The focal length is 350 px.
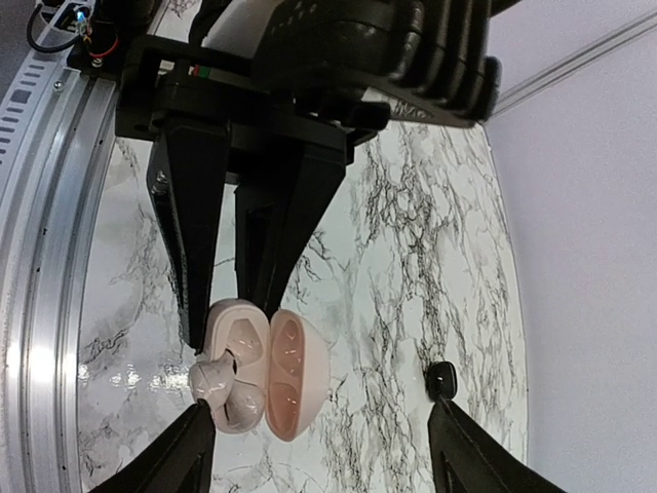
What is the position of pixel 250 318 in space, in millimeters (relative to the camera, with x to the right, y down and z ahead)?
(-23, 24, 114)

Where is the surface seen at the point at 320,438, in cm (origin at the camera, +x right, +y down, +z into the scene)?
(0.1, 18.8, 31.0)

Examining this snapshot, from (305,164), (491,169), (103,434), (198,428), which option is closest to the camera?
(198,428)

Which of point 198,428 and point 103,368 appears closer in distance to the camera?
point 198,428

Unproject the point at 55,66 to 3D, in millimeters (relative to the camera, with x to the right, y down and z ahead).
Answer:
(-262, -177, 252)

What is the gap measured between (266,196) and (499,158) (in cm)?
77.7

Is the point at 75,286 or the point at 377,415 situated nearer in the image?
the point at 75,286

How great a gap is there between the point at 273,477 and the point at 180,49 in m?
0.325

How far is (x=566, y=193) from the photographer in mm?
600

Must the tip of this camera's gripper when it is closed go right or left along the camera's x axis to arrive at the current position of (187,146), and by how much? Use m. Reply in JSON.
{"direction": "left", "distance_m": 0.041}

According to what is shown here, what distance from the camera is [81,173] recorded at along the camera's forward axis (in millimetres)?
252

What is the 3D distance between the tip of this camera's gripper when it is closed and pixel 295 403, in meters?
0.018

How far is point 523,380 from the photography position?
56.2 centimetres

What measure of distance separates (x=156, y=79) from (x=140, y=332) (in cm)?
21.2

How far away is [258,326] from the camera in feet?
0.377

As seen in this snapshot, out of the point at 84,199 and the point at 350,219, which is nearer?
the point at 84,199

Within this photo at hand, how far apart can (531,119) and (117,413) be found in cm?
89.5

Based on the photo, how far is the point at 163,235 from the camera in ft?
0.449

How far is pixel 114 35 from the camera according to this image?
279mm

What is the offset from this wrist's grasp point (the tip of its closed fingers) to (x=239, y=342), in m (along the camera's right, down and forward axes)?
(-0.028, -0.019, 0.021)

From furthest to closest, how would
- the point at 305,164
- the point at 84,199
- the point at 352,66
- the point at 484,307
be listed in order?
the point at 484,307
the point at 84,199
the point at 305,164
the point at 352,66

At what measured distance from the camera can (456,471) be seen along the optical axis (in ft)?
0.247

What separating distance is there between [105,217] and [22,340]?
122mm

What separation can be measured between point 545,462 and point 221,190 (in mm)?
770

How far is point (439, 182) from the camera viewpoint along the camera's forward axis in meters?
0.554

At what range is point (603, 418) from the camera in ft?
1.467

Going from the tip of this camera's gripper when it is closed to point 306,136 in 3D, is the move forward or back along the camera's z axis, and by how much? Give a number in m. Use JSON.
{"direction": "forward", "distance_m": 0.025}
